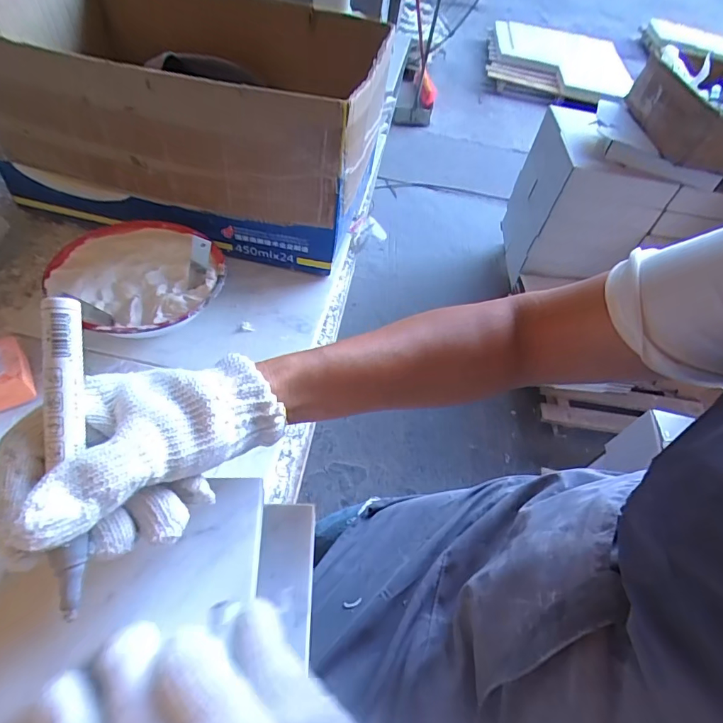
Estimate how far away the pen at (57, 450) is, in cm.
19.5
